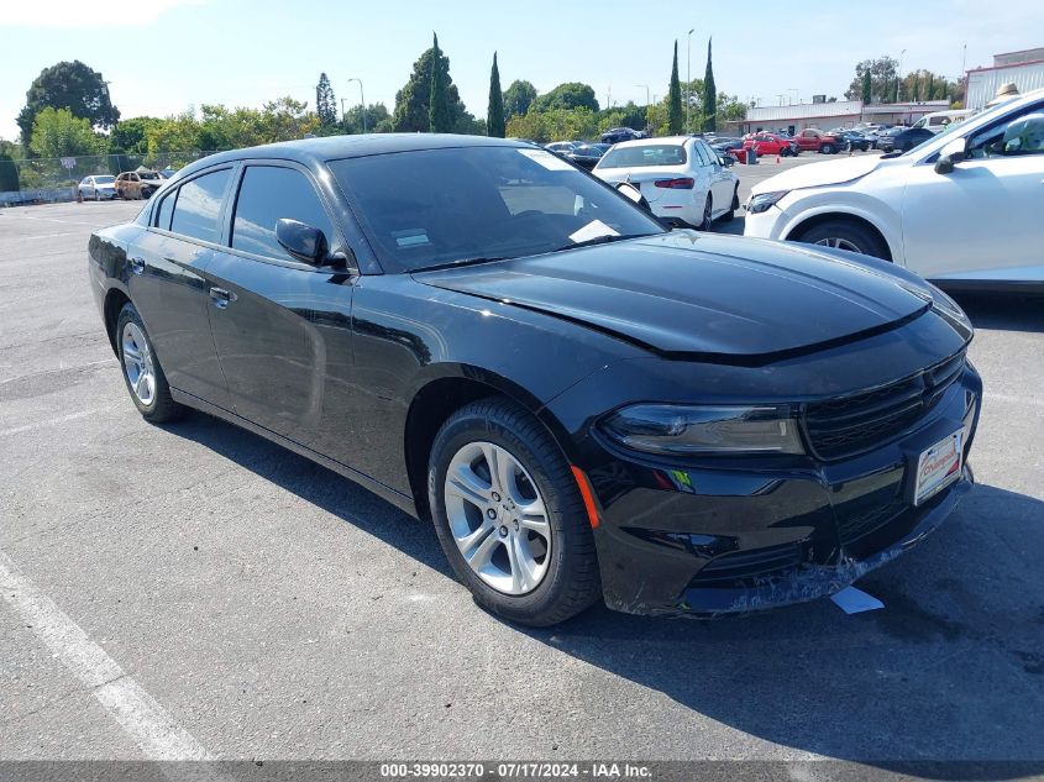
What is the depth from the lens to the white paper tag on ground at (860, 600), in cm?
302.1
